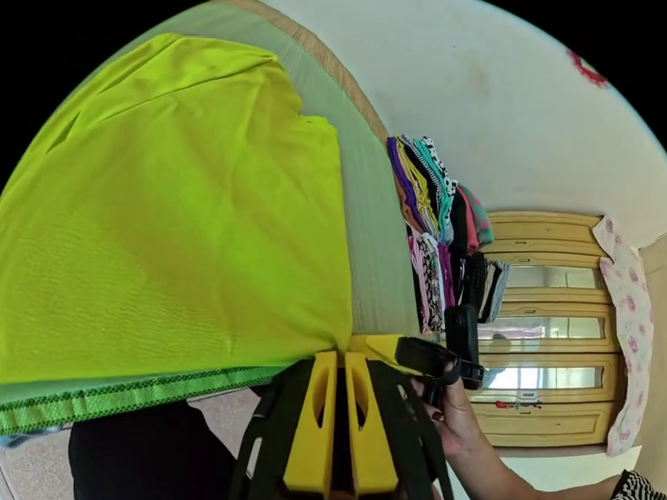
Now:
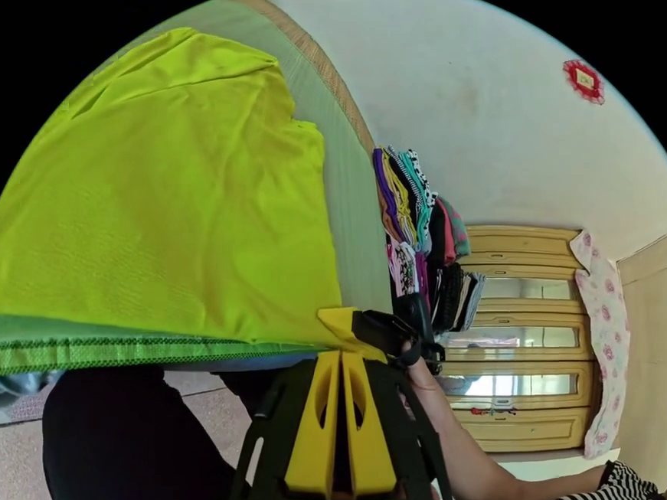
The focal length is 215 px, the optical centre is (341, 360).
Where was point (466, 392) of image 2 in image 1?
[491, 385]
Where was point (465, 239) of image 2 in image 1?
[488, 226]
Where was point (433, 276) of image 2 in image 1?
[457, 266]
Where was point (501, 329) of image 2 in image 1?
[527, 319]
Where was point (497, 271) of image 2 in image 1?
[521, 259]
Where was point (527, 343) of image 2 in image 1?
[552, 334]
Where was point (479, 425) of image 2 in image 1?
[504, 419]
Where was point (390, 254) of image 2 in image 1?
[411, 246]
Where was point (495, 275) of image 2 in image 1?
[520, 263]
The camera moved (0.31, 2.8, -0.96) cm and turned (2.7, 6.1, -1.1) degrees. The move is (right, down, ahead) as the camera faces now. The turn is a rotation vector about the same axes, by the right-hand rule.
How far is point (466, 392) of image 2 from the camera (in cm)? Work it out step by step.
Same point in image 1: (491, 385)
Lens distortion: too large to triangulate
Depth ≈ 151.3 cm
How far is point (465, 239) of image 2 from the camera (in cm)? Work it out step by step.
Same point in image 1: (488, 226)
Lens distortion: too large to triangulate
Depth ≈ 112.1 cm
